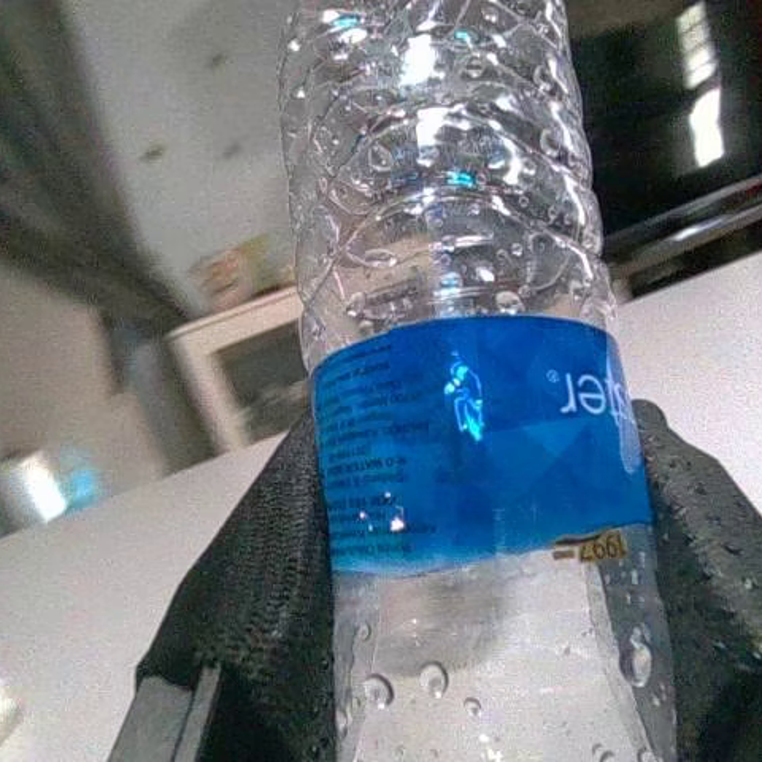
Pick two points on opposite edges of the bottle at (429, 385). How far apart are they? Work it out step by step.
Real span ≈ 3.8 cm
Endpoints: (314, 396), (620, 369)
Apparent span = √((620 − 314)² + (396 − 369)²) = 307 px
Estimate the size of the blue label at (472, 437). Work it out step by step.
Real span ≈ 3.8 cm
Endpoints: (321, 467), (628, 407)
Apparent span = √((628 − 321)² + (467 − 407)²) = 313 px
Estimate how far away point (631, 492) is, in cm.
7.4
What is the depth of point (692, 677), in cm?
6.6
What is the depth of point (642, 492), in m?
0.076
